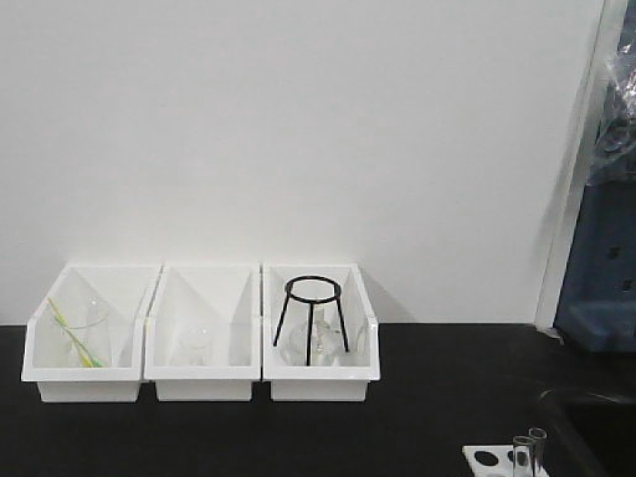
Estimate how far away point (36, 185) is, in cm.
94.0
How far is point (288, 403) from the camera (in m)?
0.839
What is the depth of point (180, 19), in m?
0.842
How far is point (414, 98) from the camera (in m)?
0.888
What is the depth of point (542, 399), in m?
0.857
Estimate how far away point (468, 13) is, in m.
0.842
